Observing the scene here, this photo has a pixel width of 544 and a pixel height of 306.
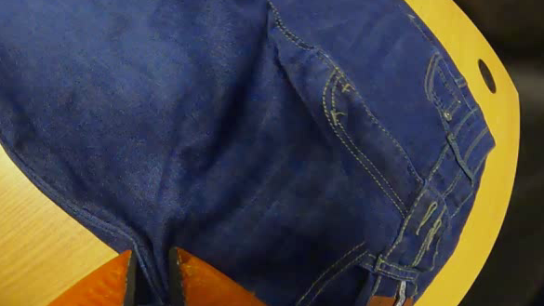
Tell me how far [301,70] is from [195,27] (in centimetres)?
7.5

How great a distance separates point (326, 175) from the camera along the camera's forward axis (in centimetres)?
19.4

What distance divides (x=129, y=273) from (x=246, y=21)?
0.590 feet

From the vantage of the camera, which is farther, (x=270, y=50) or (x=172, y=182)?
(x=270, y=50)

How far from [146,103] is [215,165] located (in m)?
0.054

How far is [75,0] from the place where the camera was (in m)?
0.144

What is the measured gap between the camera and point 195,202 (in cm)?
15.2

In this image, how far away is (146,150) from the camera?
14.7cm

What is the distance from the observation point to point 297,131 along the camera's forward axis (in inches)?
7.38

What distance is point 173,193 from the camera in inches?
5.79

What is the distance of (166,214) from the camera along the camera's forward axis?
143 millimetres

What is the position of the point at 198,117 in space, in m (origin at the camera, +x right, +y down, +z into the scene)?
(-0.039, -0.022, 0.158)

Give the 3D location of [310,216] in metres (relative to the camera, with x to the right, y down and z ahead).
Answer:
(0.026, 0.043, 0.182)

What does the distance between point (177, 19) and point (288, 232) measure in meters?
0.163

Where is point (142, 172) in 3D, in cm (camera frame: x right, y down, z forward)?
(-6.6, 1.2, 14.5)

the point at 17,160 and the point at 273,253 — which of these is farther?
the point at 273,253

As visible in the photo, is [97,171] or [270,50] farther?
[270,50]

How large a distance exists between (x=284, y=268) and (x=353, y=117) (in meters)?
0.117

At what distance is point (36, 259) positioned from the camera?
117mm

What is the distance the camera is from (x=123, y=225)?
5.22 inches

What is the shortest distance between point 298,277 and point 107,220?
120 mm
